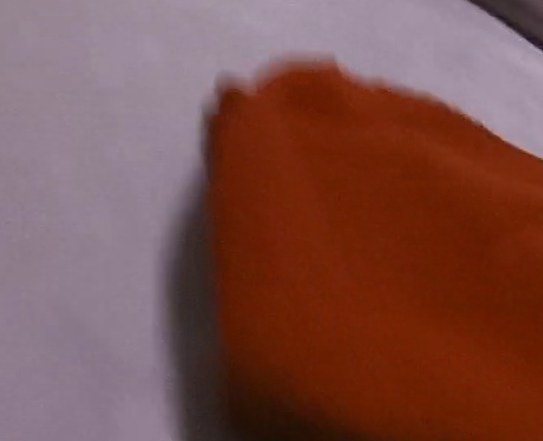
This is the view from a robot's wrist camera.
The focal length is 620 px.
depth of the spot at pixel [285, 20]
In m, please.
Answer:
approx. 0.432 m
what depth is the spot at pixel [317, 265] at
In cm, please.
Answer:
approx. 18.9 cm
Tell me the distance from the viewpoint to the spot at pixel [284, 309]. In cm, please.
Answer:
approx. 17.2 cm
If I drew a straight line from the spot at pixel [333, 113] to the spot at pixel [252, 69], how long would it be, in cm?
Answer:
approx. 10.1 cm
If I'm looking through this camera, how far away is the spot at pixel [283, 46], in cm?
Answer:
approx. 39.7 cm
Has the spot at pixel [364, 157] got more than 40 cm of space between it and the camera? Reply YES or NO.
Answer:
NO
